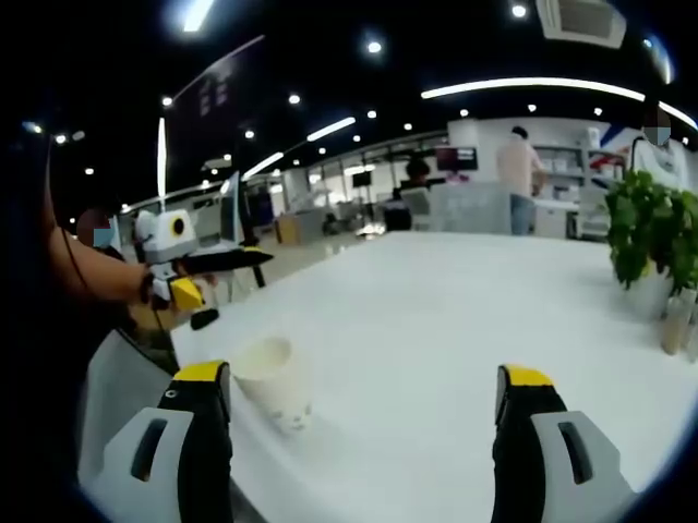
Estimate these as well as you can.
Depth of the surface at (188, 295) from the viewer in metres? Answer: 0.168
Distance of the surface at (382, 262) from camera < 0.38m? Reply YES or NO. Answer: NO
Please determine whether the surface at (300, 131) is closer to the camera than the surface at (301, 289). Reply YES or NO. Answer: NO
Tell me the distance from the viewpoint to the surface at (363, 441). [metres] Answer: 0.201
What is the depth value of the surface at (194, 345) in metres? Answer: 0.413
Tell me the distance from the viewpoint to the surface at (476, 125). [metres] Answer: 3.914
